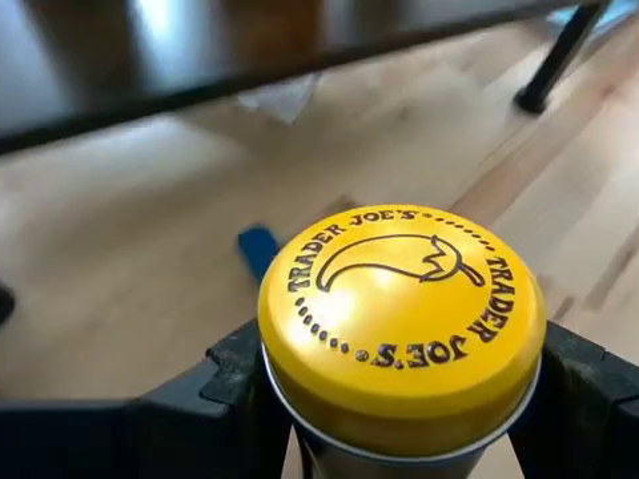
Query: From where this photo was taken, how far away is the yellow-lidded jar @ 401,319?
A) 6.9 cm
B) 10.9 cm
Result: A
